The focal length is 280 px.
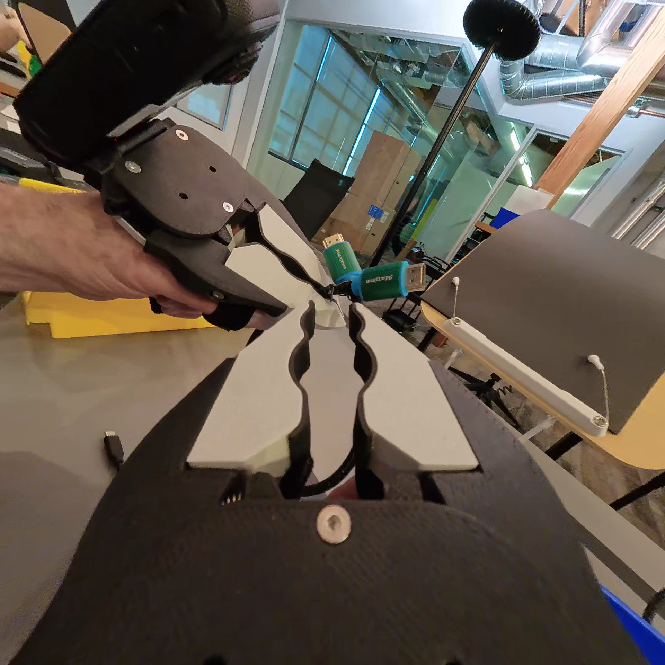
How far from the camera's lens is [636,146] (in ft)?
9.12

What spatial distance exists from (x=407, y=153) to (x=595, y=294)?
3.82m

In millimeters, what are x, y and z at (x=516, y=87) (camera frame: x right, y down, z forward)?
(1909, -2542, 2899)

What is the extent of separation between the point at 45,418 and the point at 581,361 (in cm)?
58.4

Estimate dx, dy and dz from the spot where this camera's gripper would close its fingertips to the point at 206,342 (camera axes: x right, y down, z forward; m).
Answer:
(-0.183, 0.029, 0.254)

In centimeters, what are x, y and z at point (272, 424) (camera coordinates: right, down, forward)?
(-1.6, 2.4, 7.2)

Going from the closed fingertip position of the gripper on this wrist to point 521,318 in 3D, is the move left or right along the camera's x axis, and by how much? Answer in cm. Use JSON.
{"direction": "right", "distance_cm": 27.3}

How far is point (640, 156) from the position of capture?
276.3 centimetres

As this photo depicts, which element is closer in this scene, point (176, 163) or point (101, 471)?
point (176, 163)

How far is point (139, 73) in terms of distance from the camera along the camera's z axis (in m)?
0.09

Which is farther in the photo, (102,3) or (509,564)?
(102,3)

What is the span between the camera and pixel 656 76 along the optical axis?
1.97 m

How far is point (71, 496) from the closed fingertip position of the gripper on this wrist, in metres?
0.24

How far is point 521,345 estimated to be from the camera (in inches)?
15.04

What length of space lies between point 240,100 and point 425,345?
4.83m

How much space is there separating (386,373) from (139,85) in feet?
0.42

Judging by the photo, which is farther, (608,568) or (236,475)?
(608,568)

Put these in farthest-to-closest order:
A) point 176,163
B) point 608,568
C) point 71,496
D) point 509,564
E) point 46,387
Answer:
point 608,568
point 46,387
point 71,496
point 176,163
point 509,564

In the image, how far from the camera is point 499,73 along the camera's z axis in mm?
3007

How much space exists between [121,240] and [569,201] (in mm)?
4465

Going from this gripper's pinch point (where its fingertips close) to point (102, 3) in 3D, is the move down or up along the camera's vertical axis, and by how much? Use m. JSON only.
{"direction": "up", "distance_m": 0.081}

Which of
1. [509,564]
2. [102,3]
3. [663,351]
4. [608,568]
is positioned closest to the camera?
[509,564]

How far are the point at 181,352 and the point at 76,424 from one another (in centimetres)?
13.6

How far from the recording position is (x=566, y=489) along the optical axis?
0.50 m

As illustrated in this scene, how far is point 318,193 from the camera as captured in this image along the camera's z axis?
4.307 ft

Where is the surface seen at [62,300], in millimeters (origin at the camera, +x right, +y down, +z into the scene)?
(-273, -33, 281)

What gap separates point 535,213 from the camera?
551 mm
